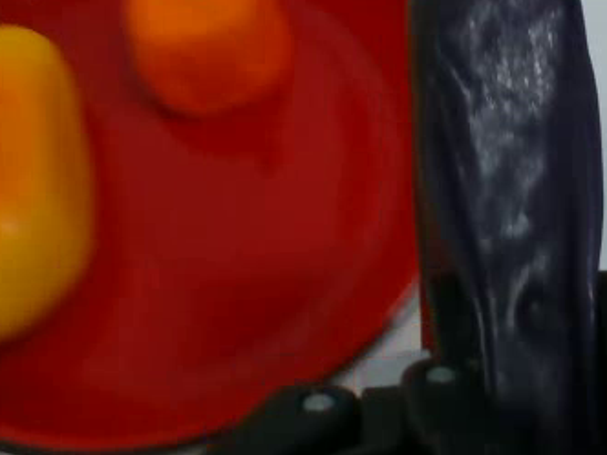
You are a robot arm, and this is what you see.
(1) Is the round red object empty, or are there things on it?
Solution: there are things on it
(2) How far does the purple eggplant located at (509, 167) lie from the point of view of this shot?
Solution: Approx. 17.7 cm
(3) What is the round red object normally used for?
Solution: serving or holding food
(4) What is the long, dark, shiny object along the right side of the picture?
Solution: an eggplant
